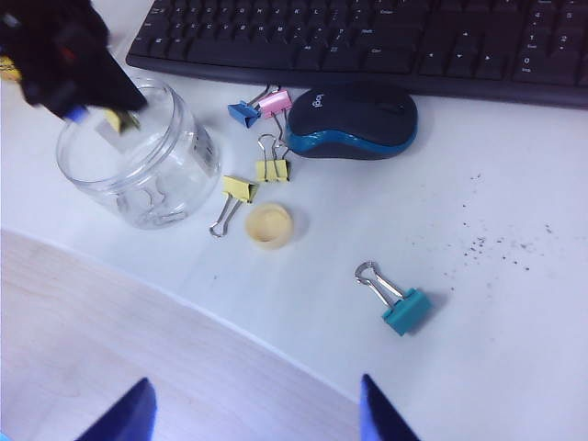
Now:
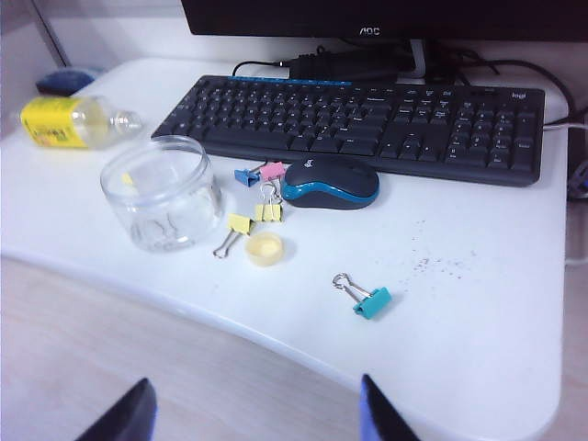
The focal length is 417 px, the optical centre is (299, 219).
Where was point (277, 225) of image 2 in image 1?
[283, 187]
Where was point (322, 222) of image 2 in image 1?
[342, 181]
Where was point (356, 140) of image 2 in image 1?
[384, 48]
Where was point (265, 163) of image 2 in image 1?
[266, 88]
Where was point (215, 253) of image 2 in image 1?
[212, 230]
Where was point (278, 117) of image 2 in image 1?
[278, 16]
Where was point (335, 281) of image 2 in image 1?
[359, 273]
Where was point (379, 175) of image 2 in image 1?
[418, 101]
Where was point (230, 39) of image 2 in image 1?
out of view
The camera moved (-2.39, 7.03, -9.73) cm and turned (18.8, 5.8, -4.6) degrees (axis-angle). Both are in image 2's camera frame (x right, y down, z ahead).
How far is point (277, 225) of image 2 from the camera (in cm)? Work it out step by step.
Same point in image 1: (283, 187)
Lens distortion: small
Corrected for the turn = (283, 187) rotated by (-18.8, -5.8, 4.6) degrees = (236, 323)
Disparity in y = 323 − 225 = 98 px
Pixels from centre = 323 − 219 = 104 px
Depth = (focal length × move down − pixels from centre × move ahead) / disparity = (417 × 7.03 − 104 × (-9.73)) / 98 = (2931.51 − (-1011.92)) / 98 = 3943.43 / 98 = 40.2 cm
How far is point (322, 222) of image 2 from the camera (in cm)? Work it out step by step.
Same point in image 1: (342, 181)
Lens distortion: small
Corrected for the turn = (342, 181) rotated by (-18.8, -5.8, 4.6) degrees = (297, 322)
Disparity in y = 322 − 222 = 100 px
Pixels from centre = 322 − 219 = 103 px
Depth = (focal length × move down − pixels from centre × move ahead) / disparity = (417 × 7.03 − 103 × (-9.73)) / 100 = (2931.51 − (-1002.19)) / 100 = 3933.7 / 100 = 39.3 cm
